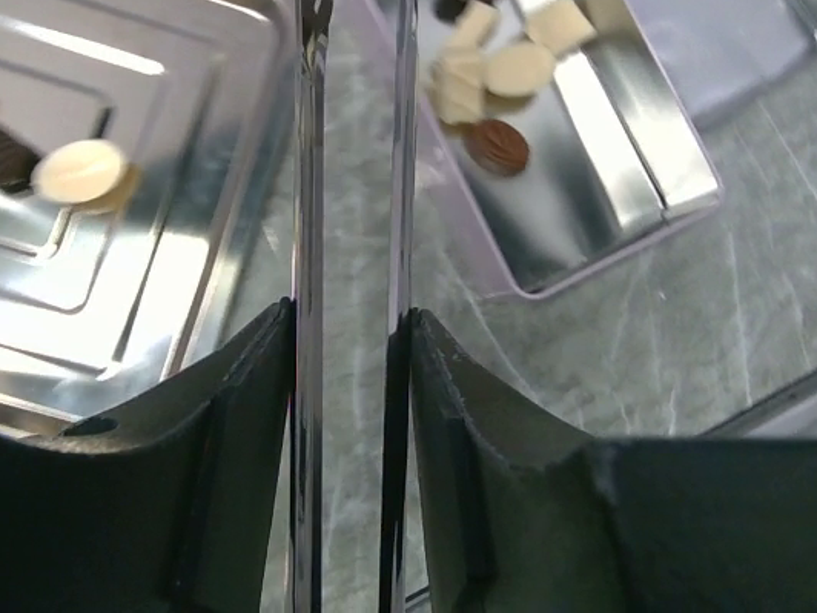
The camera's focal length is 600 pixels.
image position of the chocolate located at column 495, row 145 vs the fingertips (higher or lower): higher
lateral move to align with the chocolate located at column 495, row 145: right 64 mm
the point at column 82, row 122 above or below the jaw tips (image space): above
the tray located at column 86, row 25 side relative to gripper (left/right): left
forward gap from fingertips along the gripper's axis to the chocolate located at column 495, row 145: 152 mm
